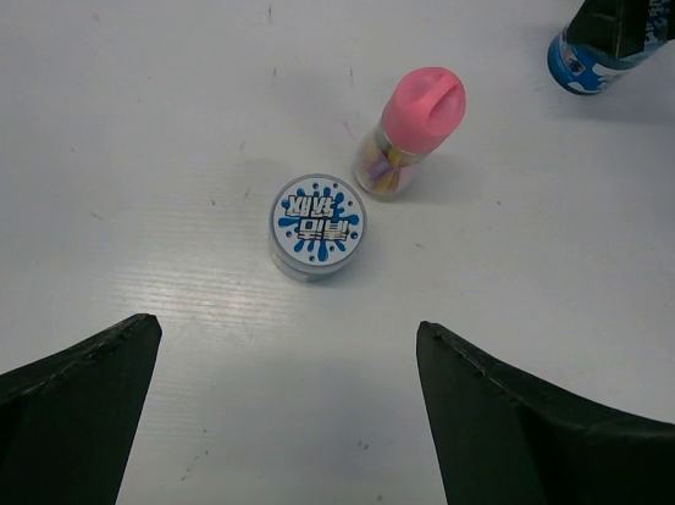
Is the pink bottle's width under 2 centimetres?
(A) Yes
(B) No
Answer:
B
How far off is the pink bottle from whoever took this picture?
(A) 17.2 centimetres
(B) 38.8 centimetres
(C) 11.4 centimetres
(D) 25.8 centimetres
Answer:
D
